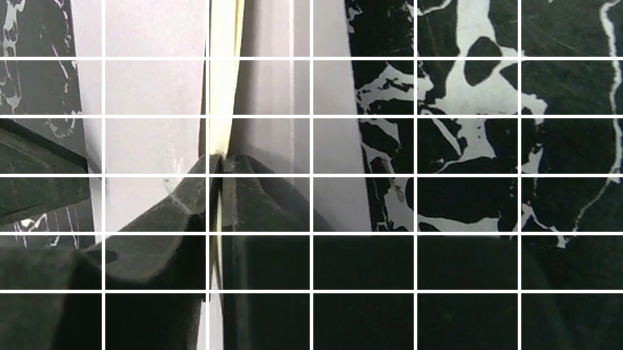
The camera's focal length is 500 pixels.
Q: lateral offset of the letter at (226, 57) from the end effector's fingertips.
right: 0.3 cm
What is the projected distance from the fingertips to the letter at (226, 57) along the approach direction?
1.9 cm
